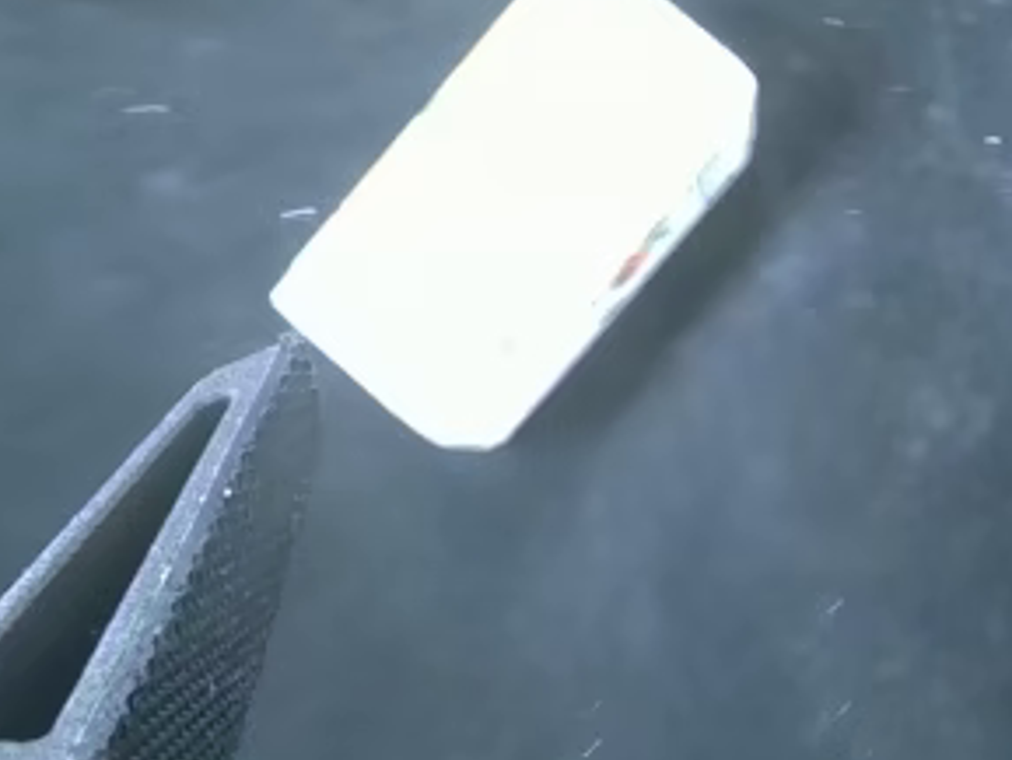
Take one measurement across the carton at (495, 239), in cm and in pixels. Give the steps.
Physical size ≈ 8.2 cm
Opposite edges: (369, 389), (686, 16)
Size in the image = √((686 - 369)² + (389 - 16)²) = 490 px
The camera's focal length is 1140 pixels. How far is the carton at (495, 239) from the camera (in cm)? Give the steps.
Depth = focal length × physical size / size in the image = 1140 × 8.2 / 490 = 19.1 cm
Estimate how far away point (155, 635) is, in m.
0.086
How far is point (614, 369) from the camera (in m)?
0.227
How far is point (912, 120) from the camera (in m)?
0.223
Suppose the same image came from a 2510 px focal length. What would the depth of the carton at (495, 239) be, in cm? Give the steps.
Depth = focal length × physical size / size in the image = 2510 × 8.2 / 490 = 42.0 cm
